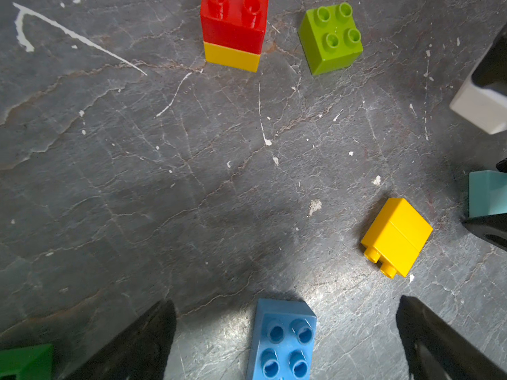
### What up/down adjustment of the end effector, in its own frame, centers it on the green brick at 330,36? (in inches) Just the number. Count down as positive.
-3.9

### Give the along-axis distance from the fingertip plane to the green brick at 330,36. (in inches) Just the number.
4.1

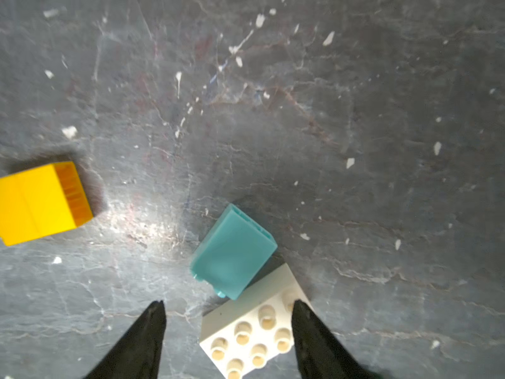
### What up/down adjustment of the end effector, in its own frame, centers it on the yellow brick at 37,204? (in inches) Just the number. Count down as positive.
-1.4

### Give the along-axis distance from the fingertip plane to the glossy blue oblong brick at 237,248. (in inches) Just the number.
1.0

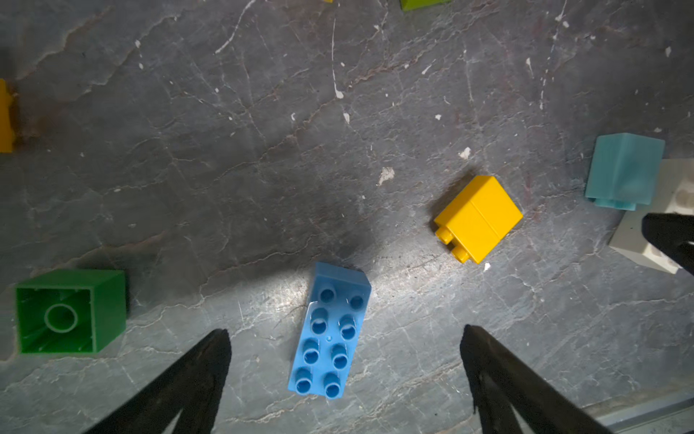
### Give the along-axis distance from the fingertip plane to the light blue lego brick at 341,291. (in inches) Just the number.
1.4

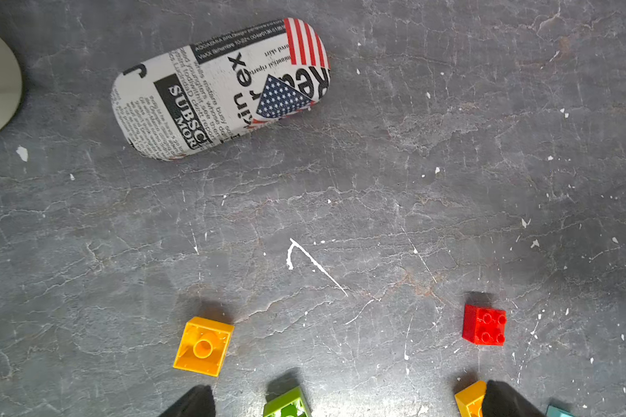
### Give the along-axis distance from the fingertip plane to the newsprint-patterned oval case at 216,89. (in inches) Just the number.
6.5

